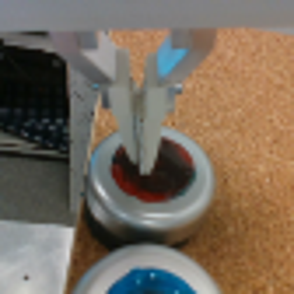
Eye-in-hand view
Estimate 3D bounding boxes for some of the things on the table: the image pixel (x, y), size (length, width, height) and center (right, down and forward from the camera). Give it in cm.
round silver tin: [120, 215]; [6.5, 5.9, 3.7]; [0.1, 2.6, 19.9] cm

